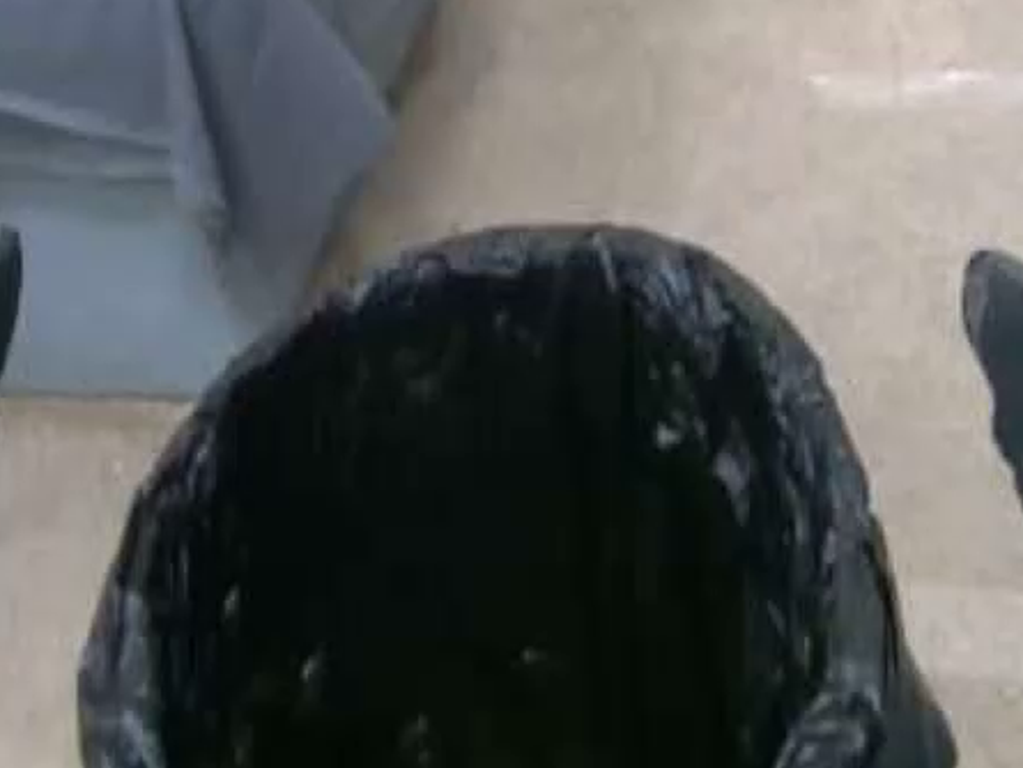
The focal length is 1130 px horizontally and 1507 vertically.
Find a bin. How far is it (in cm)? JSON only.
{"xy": [502, 610], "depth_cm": 52.6}
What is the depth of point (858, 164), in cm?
83.6
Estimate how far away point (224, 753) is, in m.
0.44
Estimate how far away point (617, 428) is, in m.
0.45
